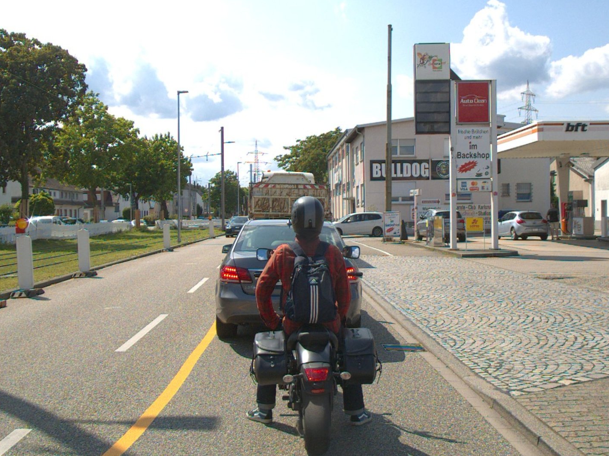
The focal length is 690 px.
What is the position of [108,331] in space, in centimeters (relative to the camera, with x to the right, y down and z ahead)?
(-264, 133, 936)

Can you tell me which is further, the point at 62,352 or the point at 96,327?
the point at 96,327

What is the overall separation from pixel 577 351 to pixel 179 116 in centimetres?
3637

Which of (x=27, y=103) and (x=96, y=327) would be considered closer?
(x=96, y=327)

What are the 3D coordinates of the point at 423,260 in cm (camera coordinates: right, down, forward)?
(379, 98, 2202)

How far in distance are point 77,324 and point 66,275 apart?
8.36 metres

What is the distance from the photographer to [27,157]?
4145 cm

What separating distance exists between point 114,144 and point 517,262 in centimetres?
4494

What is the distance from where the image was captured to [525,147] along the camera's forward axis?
105 feet

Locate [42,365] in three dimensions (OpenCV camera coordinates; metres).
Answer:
(-2.73, 1.37, 7.23)

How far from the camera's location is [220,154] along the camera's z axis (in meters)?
69.8

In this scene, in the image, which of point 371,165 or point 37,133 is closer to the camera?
point 37,133

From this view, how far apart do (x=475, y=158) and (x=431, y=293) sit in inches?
529

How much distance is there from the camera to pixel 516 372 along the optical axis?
6749 mm

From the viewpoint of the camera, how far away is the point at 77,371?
22.7 ft

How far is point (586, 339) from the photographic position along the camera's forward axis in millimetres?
8180

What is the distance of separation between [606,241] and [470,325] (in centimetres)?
2473

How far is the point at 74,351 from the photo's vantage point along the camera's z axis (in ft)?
25.9

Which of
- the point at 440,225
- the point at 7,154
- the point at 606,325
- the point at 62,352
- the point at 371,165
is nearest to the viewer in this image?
the point at 62,352

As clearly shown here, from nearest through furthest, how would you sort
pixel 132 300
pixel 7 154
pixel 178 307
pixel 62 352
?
pixel 62 352, pixel 178 307, pixel 132 300, pixel 7 154

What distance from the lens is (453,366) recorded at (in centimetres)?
727

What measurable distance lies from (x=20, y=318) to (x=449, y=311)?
6.81 metres

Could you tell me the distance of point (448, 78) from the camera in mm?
25423
